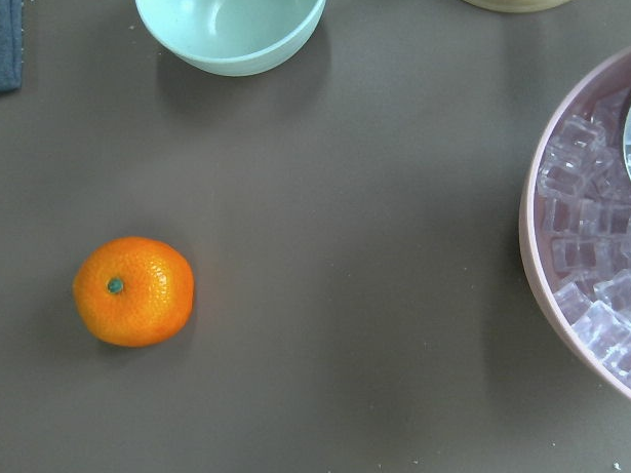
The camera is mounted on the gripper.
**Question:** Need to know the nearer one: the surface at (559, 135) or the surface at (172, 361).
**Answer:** the surface at (559, 135)

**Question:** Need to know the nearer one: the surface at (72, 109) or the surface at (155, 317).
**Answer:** the surface at (155, 317)

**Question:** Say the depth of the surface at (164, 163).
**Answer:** 35.9 centimetres

